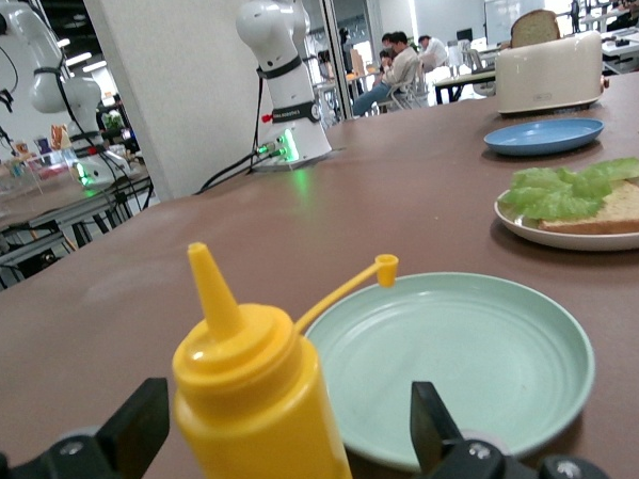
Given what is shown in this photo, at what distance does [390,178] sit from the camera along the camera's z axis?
789 millimetres

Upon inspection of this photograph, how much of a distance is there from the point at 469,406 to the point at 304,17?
105.4 centimetres

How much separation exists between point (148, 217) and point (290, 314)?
0.631 m

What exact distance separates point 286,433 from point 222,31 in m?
1.460

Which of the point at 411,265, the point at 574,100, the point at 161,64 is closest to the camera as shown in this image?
the point at 411,265

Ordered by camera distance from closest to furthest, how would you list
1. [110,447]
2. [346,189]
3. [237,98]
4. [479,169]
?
[110,447]
[479,169]
[346,189]
[237,98]

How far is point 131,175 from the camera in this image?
1.674m

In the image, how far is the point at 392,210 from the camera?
2.058ft

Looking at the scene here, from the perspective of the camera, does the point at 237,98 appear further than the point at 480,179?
Yes

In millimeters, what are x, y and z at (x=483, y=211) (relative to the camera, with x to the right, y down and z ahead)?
(221, -37, 552)

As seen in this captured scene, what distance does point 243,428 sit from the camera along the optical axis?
109 millimetres

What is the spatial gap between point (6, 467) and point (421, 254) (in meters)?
0.422

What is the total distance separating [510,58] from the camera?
1033 mm

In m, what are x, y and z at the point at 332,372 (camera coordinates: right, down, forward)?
(0.010, 0.100, 0.308)

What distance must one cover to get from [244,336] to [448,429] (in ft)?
0.207

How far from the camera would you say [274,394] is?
0.366 ft

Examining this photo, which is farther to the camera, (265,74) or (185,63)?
(185,63)

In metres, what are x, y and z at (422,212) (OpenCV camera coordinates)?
(0.149, -0.039, 0.596)

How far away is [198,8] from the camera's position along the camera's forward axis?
4.064 feet

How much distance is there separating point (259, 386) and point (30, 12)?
1913 millimetres

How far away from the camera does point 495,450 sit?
4.07 inches

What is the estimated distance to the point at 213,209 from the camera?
2.825 ft

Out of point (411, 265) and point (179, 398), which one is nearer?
point (179, 398)
